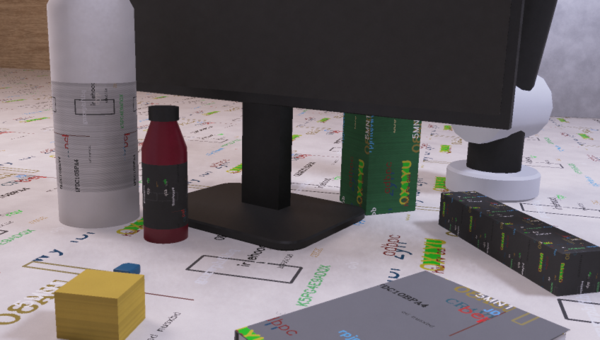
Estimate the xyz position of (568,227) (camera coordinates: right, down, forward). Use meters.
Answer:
(0.313, 0.067, 0.699)

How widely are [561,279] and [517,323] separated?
4.24 inches

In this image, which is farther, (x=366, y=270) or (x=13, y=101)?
(x=13, y=101)

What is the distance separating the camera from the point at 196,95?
2.391ft

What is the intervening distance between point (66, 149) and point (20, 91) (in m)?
1.674

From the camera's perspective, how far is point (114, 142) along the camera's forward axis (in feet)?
2.086

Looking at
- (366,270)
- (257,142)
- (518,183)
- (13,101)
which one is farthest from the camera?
(13,101)

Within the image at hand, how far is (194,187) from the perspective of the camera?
834mm

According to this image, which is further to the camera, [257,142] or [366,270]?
[257,142]

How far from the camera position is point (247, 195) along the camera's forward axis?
28.40 inches

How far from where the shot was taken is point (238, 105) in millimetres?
1871

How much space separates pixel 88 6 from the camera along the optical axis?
59.7 centimetres

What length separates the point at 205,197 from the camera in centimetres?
74.2

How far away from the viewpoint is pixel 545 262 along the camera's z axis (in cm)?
51.6

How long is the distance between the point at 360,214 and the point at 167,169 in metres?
0.233

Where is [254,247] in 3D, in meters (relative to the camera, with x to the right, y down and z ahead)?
(-0.046, 0.078, 0.601)

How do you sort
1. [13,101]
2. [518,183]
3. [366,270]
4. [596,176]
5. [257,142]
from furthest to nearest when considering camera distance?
[13,101], [596,176], [518,183], [257,142], [366,270]

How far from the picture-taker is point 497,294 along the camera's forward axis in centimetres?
50.6

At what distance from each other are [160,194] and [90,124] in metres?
0.111

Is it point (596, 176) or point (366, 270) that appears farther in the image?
point (596, 176)

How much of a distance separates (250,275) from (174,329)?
115mm

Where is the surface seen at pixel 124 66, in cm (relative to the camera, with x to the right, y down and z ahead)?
(-18.5, -10.9, 63.2)

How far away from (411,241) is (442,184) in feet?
0.934
